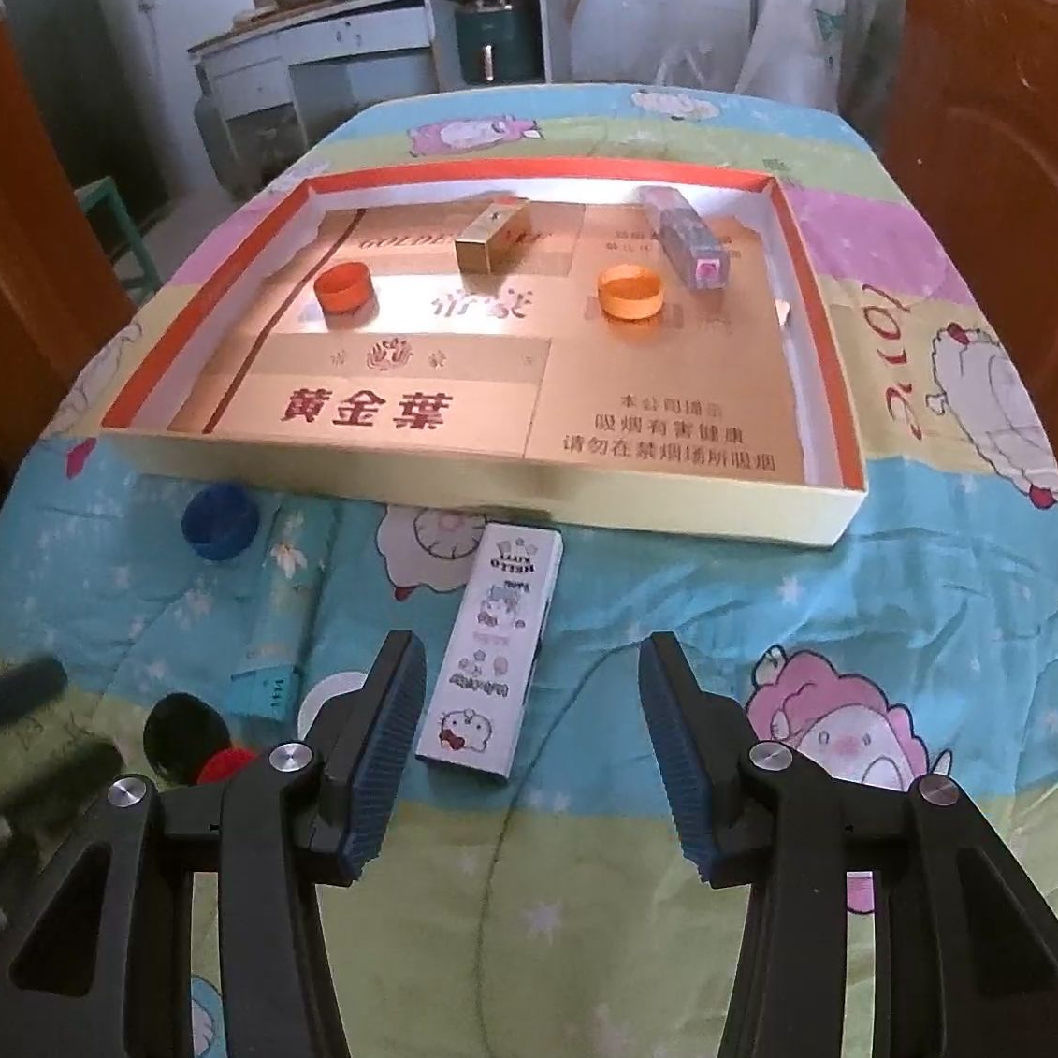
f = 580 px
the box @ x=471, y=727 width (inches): 1.0
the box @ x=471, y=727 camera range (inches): 5.7
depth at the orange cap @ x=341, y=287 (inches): 10.3
